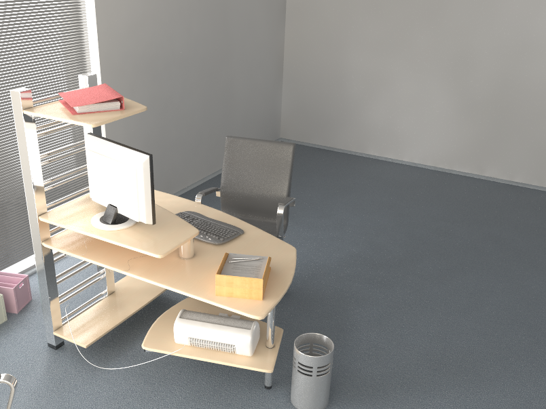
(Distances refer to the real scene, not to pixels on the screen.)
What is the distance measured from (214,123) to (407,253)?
96.7 inches

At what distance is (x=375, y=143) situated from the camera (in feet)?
23.2

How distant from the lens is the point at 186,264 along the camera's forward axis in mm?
3112

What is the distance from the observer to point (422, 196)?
6071 millimetres

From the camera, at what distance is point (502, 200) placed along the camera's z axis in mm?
6051

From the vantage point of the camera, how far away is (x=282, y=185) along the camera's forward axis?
406cm

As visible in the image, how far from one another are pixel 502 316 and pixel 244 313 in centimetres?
220

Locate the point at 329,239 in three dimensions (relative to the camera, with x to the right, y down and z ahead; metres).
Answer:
(0.48, 0.29, 5.10)

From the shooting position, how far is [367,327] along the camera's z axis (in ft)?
12.9

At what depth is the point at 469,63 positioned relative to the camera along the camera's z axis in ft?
20.7

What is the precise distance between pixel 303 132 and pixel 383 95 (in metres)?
1.12

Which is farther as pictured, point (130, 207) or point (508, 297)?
point (508, 297)

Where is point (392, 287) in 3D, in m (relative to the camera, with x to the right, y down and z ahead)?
(0.87, 0.61, 4.40)

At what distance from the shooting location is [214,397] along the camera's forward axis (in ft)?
10.6

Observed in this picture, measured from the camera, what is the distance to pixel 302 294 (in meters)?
4.27

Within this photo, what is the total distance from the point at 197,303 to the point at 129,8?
2.52m

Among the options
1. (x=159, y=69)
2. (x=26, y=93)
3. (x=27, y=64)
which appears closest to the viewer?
(x=26, y=93)

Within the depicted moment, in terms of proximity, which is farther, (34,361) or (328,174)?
(328,174)

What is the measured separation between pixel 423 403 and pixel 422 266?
1.60 m

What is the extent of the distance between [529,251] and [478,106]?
6.42 feet

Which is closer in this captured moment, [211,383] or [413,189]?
[211,383]

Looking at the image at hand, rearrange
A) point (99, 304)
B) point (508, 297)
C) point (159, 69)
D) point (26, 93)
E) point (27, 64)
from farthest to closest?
1. point (159, 69)
2. point (508, 297)
3. point (27, 64)
4. point (99, 304)
5. point (26, 93)

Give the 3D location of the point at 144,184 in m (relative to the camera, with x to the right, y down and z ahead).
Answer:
(-0.64, -0.10, 2.96)
